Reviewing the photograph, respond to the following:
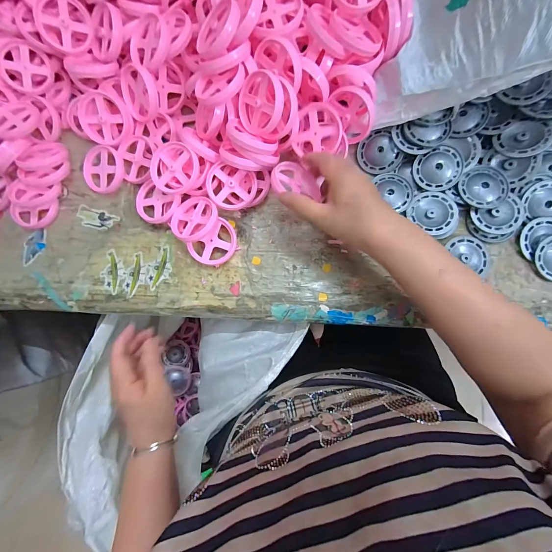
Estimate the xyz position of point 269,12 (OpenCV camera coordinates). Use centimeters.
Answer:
(-0.7, -30.4, 31.9)

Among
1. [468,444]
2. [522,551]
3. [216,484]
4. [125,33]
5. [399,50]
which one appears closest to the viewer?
[522,551]

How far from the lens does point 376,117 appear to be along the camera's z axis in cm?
35.3

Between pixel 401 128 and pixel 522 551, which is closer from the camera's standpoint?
pixel 522 551

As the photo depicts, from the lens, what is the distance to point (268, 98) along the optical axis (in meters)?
0.314

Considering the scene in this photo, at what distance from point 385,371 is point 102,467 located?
1.436 feet

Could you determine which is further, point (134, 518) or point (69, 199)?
point (69, 199)

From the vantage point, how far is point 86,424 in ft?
1.285

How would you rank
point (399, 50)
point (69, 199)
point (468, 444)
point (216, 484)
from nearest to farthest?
point (468, 444), point (216, 484), point (399, 50), point (69, 199)

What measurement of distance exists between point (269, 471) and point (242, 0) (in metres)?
0.484

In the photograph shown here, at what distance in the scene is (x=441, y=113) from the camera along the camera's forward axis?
340mm

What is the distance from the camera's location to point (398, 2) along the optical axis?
0.304 meters

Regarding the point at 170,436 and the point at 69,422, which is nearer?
the point at 170,436

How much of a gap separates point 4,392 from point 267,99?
582 mm

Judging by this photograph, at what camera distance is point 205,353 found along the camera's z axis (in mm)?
421

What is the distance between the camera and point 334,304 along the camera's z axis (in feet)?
1.169

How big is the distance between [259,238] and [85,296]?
0.256m

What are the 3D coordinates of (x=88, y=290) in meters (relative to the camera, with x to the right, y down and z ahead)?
(-0.263, 0.021, 0.389)

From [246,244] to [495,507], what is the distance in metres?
0.327

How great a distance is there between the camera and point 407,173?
0.366 metres

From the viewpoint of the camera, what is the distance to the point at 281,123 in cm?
32.4

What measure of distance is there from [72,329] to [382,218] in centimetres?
74.9

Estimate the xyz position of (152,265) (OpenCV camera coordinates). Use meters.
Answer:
(-0.173, -0.015, 0.388)
